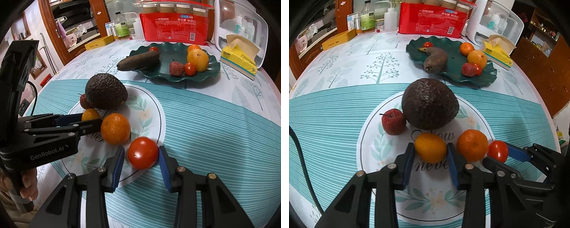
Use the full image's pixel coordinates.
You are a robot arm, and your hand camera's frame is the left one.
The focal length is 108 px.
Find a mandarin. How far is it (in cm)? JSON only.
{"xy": [115, 129], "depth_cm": 12.0}
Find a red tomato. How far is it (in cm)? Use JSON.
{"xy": [143, 152], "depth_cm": 10.6}
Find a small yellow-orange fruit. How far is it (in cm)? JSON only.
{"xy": [90, 113], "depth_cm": 14.7}
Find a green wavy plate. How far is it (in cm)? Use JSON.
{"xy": [167, 52], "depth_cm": 27.4}
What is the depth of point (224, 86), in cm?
17.3
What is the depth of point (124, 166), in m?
0.124
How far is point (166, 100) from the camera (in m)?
0.172
